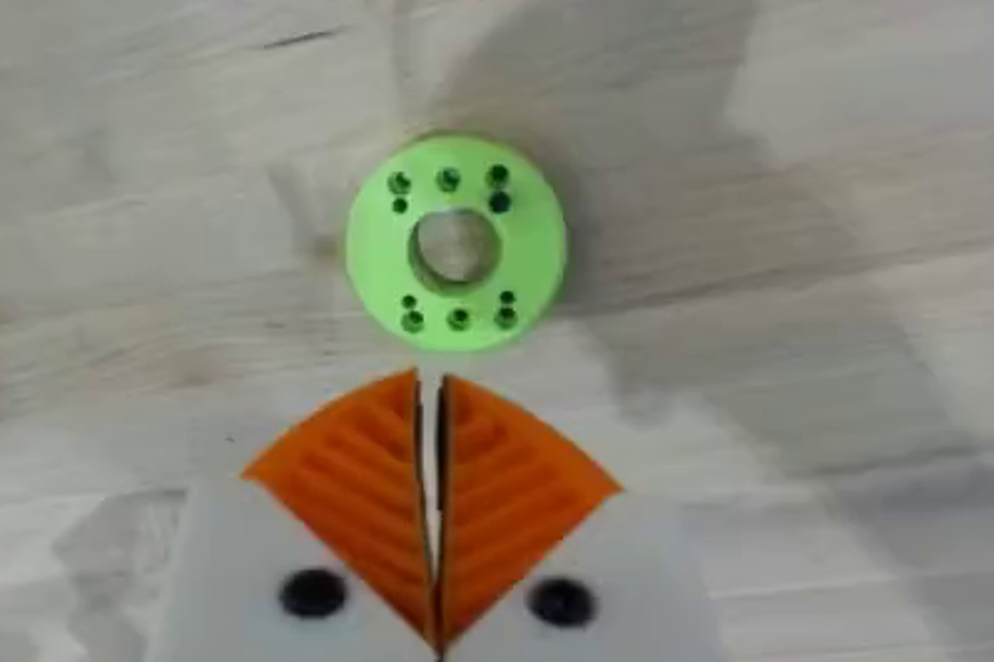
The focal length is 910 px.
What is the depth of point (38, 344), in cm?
42.7
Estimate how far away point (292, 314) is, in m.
0.404
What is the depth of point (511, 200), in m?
0.354
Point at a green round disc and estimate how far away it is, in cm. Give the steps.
Location: (457, 172)
Edge pixels: (347, 242), (564, 242)
Apparent size = 564 - 347 = 217 px
Real size ~ 8.6 cm
Distance = focal length * real size / apparent size = 910 * 8.6 / 217 = 36.1 cm
